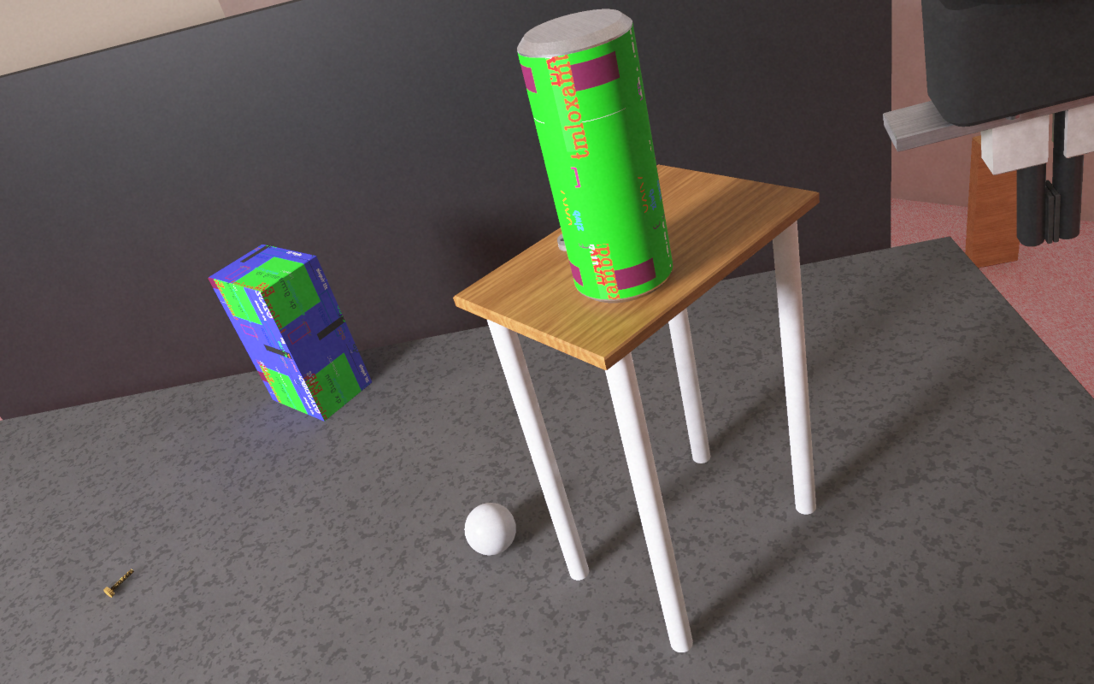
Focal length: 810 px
- Find the depth of the surface at <44, 498>. Tell me briefly.
- That's 33.2 inches.
- How far back from the lens is the surface at <304, 28>? Tell me briefly.
- Its depth is about 37.2 inches.
- For the can at <598, 152> and the box at <292, 329>, whose distance to the camera is larger? Tell me briefly.
- The more distant is the box.
- How far does the camera sit from the bolt at <111, 590>? Tell me briefly.
- Maybe 27.4 inches.
